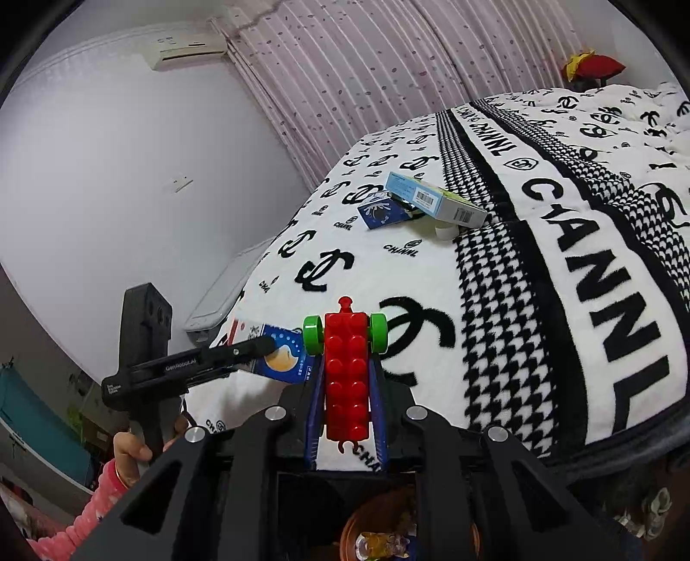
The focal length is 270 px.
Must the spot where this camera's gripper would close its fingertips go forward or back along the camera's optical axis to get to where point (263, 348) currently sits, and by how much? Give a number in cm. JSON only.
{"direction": "forward", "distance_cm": 10.5}

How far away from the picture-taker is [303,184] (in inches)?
96.11

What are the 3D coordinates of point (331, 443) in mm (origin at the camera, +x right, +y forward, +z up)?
(-16, 238, -142)

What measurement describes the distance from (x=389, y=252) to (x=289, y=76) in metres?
2.398

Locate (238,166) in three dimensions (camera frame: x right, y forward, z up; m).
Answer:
(-0.838, 1.739, 1.030)

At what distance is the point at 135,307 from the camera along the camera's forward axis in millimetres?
185

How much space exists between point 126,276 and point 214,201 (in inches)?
31.68

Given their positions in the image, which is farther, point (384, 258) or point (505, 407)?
point (384, 258)

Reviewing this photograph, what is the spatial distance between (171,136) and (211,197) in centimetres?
55.6

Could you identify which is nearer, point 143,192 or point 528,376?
point 528,376

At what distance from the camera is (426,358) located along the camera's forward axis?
0.224 metres

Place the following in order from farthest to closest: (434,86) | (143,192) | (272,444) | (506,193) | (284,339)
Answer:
(434,86) → (143,192) → (506,193) → (284,339) → (272,444)

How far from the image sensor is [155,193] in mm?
1155

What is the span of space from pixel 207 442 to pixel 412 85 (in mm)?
2384

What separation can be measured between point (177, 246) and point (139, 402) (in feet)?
4.792

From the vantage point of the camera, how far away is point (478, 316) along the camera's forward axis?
225 millimetres

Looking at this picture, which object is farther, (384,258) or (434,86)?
(434,86)

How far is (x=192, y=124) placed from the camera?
1346mm

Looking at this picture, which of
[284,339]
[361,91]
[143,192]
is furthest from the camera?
[361,91]

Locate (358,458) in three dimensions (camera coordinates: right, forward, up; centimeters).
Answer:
(1.0, 21.9, -14.8)

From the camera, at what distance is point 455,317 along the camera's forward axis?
0.237 m

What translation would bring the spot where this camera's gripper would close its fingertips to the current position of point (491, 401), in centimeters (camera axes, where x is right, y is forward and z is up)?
(11.2, 4.6, -4.2)

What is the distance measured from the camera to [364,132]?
6.576 ft

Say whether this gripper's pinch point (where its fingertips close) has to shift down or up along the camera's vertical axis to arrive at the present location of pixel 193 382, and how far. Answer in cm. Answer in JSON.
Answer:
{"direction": "down", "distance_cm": 3.3}

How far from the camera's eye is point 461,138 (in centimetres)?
63.1

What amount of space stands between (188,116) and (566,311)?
219.1cm

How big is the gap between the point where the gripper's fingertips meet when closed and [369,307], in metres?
0.179
